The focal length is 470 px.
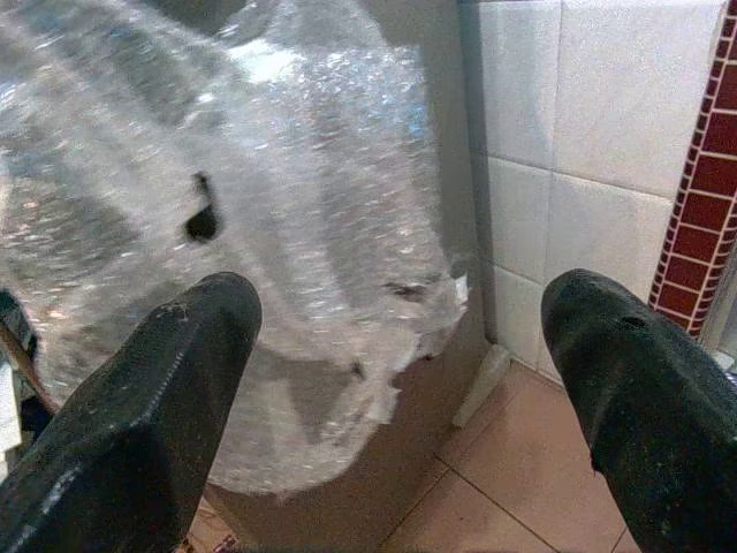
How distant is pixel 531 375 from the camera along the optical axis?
100.2 cm

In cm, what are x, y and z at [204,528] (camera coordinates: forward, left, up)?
(84.5, 30.1, -46.0)

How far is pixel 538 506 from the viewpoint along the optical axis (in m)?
0.82

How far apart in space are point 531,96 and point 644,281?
1.074 feet

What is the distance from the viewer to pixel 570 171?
27.72 inches

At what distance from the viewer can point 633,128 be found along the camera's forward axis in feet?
1.99

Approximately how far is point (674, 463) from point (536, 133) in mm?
724

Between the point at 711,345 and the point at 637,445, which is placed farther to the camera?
the point at 711,345

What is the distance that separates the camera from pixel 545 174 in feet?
2.43

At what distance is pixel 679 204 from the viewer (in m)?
0.60

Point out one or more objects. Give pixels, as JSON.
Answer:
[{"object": "wrap", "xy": [229, 229]}]

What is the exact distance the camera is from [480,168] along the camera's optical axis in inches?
32.66

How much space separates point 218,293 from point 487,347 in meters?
0.96

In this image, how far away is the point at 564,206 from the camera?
0.74 m

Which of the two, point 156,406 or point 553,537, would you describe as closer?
point 156,406

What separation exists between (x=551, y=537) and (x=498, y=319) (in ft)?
1.36

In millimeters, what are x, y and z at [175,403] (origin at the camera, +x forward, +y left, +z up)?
(65, 27, -18)

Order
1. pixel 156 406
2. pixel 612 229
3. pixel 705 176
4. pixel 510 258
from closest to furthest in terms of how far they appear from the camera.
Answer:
pixel 156 406, pixel 705 176, pixel 612 229, pixel 510 258
